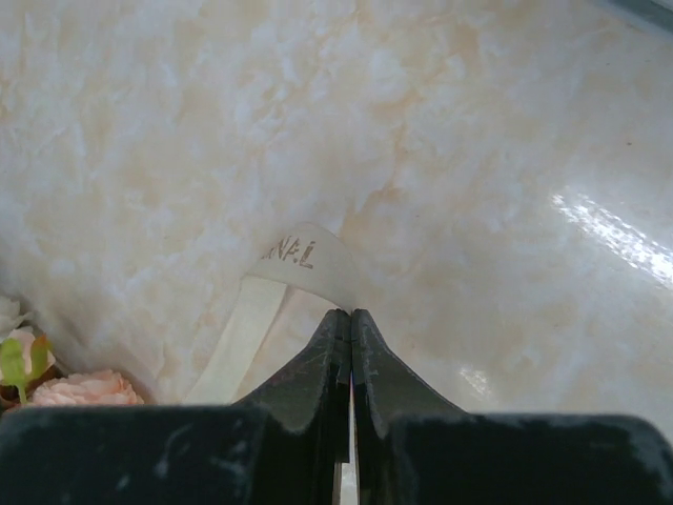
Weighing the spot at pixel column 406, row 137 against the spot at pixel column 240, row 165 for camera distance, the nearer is the spot at pixel column 406, row 137.
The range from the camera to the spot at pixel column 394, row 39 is 23 cm.
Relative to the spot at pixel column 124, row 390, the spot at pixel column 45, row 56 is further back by 4 cm.
